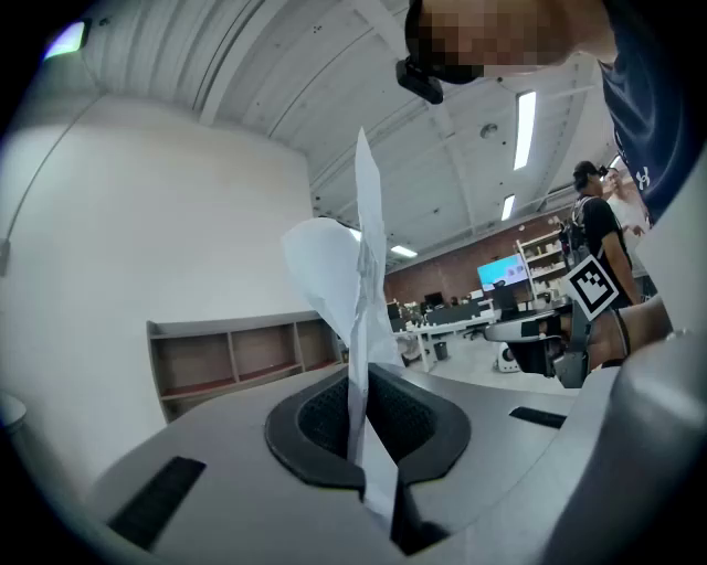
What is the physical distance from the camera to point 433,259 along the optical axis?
493.0cm

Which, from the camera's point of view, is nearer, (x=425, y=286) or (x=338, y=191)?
(x=338, y=191)

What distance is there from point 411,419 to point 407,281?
5512 millimetres

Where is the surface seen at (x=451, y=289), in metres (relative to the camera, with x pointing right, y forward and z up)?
(2.828, 4.573, -0.209)

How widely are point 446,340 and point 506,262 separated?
8.879 feet

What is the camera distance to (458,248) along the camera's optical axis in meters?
4.539

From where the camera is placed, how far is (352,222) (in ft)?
9.903

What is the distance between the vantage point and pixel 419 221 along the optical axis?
3408 mm

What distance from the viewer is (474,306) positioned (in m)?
2.121

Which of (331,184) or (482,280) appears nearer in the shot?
(331,184)

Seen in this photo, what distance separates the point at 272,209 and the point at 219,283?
2.039 feet

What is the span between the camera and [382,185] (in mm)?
2217

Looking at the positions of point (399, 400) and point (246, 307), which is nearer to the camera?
point (399, 400)

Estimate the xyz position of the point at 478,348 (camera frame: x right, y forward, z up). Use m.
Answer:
(2.431, 2.749, -1.302)

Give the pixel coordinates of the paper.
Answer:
[361, 265]

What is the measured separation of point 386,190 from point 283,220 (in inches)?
72.33

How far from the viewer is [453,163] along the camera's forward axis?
6.163 ft

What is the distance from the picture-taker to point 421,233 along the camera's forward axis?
401.5 centimetres
